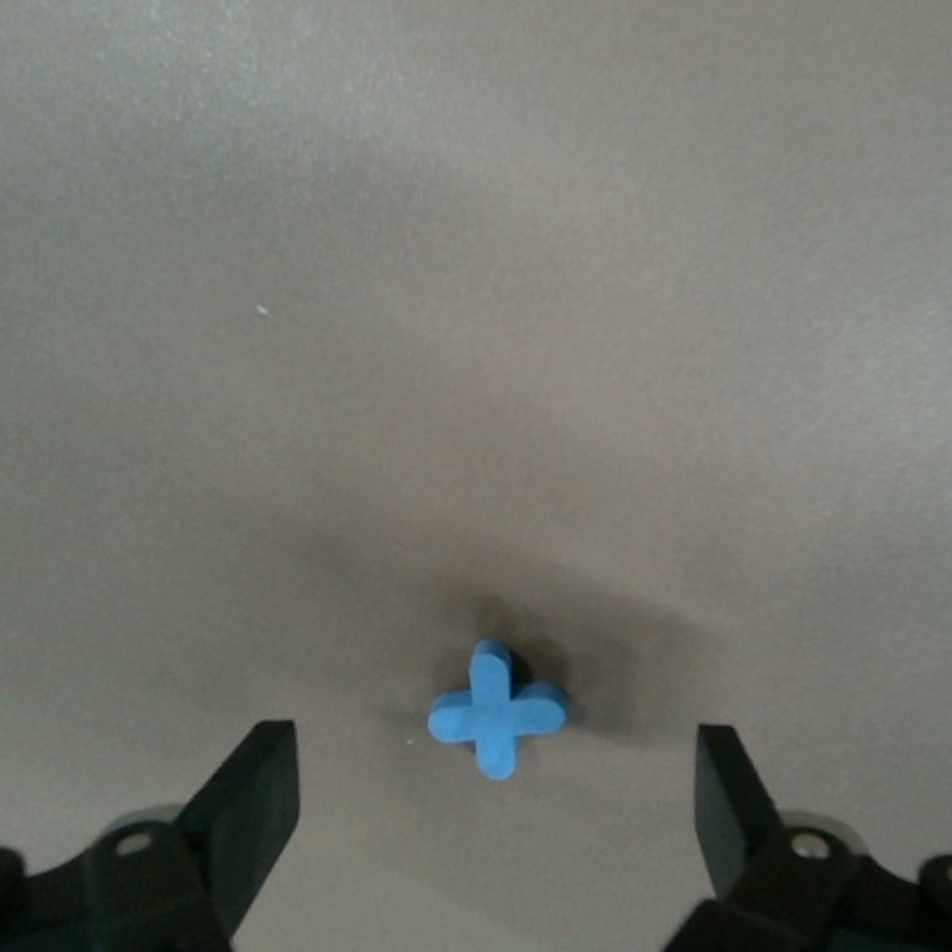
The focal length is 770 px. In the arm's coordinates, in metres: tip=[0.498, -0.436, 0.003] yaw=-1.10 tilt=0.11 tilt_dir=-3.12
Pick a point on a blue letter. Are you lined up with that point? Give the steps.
Blue letter: at (496, 713)
Where the gripper would land: (495, 774)
Gap right in the image ≈ 0.001 m
Gap up in the image ≈ 0.014 m
Image right, in the arm's axes = (cos(yaw), sin(yaw)) = (cos(-1.10), sin(-1.10)) = (0.454, -0.891)
Image up, in the arm's axes = (-sin(yaw), cos(yaw)) = (0.891, 0.454)
Move = gap right × image right + gap up × image up = 0.001 × (0.454, -0.891) + 0.014 × (0.891, 0.454) = (0.013, 0.005) m
Target = tip + move = (0.498, -0.436) + (0.013, 0.005) = (0.511, -0.431) m
Distance to move = √(0.013² + 0.005²) = 0.014 m
Lined up (within 0.02 m)? 0.014 < 0.02, so yes
